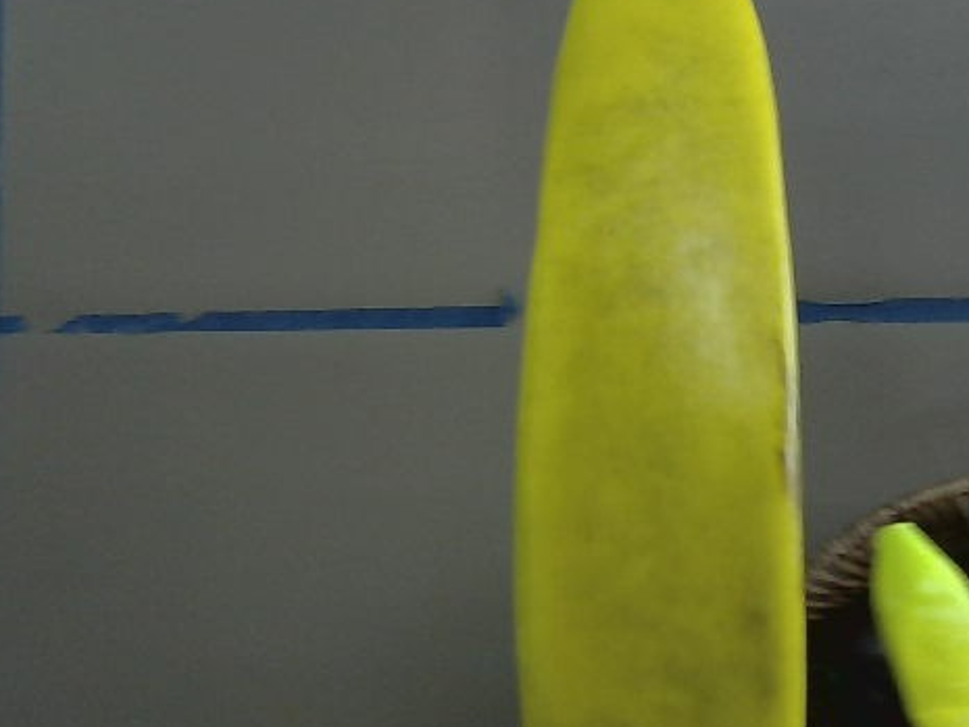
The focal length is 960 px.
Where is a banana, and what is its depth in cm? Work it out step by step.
Pixel: (657, 434)
Edge pixels: (524, 348), (794, 348)
Span in the image = 794 - 524 = 270 px
True span ≈ 3.7 cm
Distance = focal length × true span / span in the image = 960 × 3.7 / 270 = 13.2 cm
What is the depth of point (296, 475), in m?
0.472
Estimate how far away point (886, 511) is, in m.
0.352
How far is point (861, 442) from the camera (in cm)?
39.8
